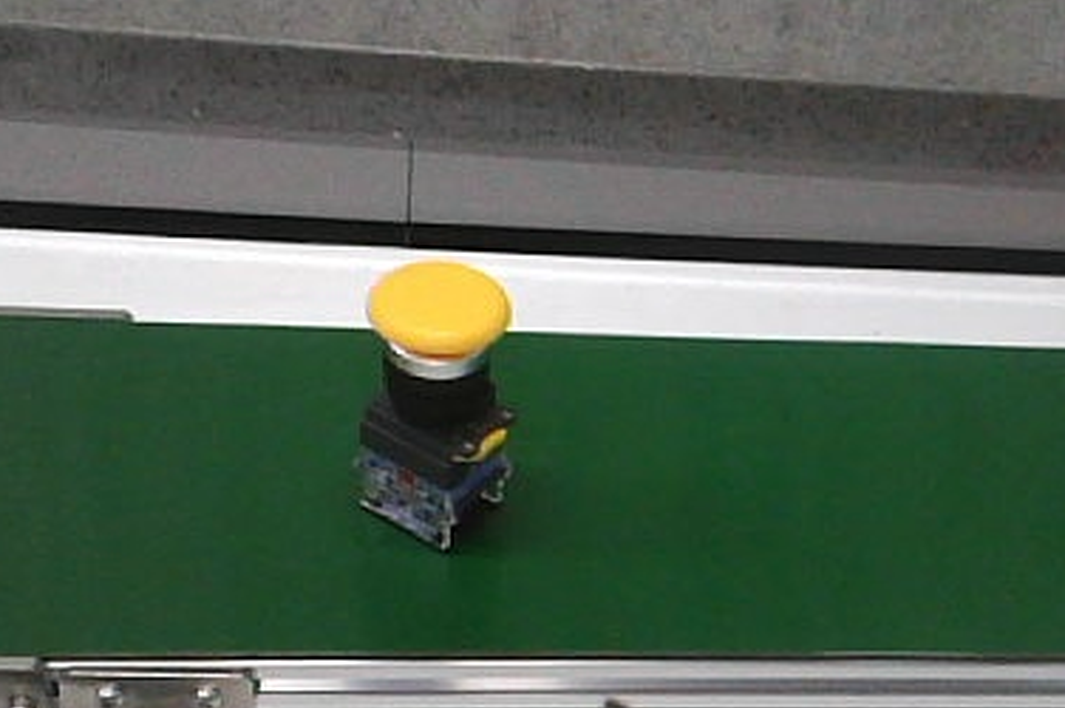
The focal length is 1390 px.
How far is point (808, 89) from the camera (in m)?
0.599
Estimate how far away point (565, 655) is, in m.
0.378
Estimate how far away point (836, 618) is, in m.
0.397
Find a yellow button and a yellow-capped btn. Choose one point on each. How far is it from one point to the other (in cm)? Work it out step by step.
Yellow button: pixel (440, 310), depth ≈ 37.1 cm
Yellow-capped btn: pixel (434, 465), depth ≈ 38.2 cm
Difference in the image plane ≈ 4.1 cm
Depth difference = 38.2 - 37.1 = 1.1 cm
Distance = √(difference in the image plane² + depth difference²) = √(4.1² + 1.1²) = 4.2 cm
